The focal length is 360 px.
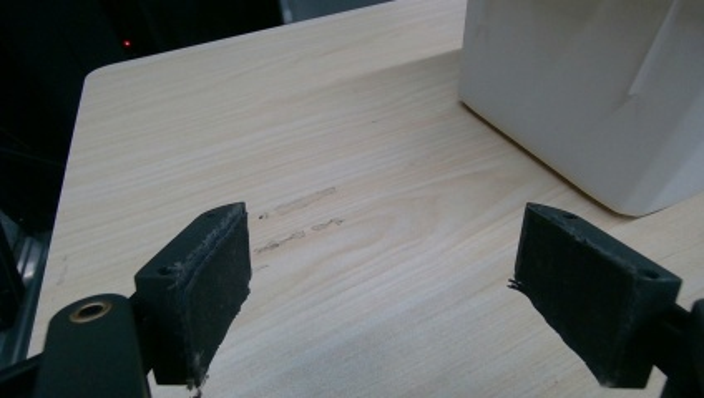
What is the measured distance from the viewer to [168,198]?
9.26 inches

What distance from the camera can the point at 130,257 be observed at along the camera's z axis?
20.2cm

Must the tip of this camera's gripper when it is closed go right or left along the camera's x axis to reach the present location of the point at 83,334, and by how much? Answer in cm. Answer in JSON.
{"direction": "left", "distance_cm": 5.3}

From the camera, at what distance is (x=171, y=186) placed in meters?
0.243

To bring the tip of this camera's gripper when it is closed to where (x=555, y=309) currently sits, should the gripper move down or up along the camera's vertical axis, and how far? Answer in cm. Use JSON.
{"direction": "down", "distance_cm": 2.0}

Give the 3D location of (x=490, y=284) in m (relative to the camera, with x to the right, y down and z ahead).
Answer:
(0.068, 0.042, 0.174)

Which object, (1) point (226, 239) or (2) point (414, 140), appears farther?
(2) point (414, 140)

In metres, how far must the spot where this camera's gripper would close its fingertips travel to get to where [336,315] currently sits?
0.077

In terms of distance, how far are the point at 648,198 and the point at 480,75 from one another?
12.6 centimetres

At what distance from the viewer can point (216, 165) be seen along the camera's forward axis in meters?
0.256

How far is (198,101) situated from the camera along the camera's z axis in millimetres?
321

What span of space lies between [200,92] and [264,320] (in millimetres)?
249

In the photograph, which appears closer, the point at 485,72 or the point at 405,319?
the point at 405,319

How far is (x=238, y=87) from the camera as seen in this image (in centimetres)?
33.6

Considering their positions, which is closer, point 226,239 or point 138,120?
point 226,239

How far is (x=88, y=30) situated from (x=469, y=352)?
1.244 m

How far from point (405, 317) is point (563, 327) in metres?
0.090

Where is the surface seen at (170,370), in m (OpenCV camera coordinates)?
(-0.035, 0.033, 0.069)

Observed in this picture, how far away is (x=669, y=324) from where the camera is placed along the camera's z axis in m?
0.065

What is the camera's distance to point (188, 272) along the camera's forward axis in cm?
6.8

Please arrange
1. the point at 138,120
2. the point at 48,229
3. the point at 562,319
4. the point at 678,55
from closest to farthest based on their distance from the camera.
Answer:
the point at 562,319 < the point at 678,55 < the point at 138,120 < the point at 48,229

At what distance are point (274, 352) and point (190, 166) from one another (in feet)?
0.514

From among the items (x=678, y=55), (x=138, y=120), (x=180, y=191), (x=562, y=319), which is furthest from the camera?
(x=138, y=120)

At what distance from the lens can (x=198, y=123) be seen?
296mm

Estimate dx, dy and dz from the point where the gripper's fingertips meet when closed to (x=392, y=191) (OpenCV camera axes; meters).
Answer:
(0.016, -0.011, 0.112)

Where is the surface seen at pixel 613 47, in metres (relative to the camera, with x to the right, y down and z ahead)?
(0.122, -0.070, 0.166)

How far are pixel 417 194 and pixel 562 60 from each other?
106 mm
